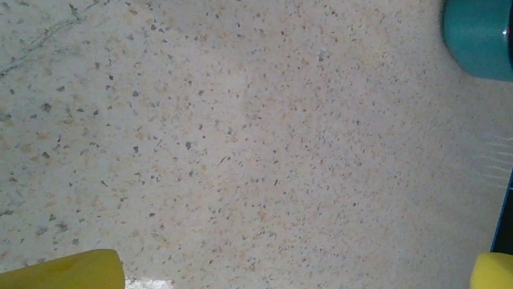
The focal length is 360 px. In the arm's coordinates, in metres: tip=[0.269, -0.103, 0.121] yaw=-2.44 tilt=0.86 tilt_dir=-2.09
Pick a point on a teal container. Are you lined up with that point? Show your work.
Teal container: pixel (496, 15)
Where the gripper would land if lowered vertically: (125, 178)
Error right in the picture: about 0.313 m
Error up in the picture: about 0.094 m
Picture right, in the arm's axes = (cos(yaw), sin(yaw)) = (cos(-2.44), sin(-2.44)) = (-0.764, -0.645)
Picture up, in the arm's axes = (-sin(yaw), cos(yaw)) = (0.645, -0.764)
Move = error right * picture right + error up * picture up = 0.313 * (-0.764, -0.645) + 0.094 * (0.645, -0.764) = (-0.179, -0.274) m
Target = tip + move = (0.269, -0.103) + (-0.179, -0.274) = (0.090, -0.377) m
Distance to move = sqrt((-0.179)^2 + (-0.274)^2) = 0.327 m
Lined up (within 0.02 m)? 0.327 >= 0.02, so no
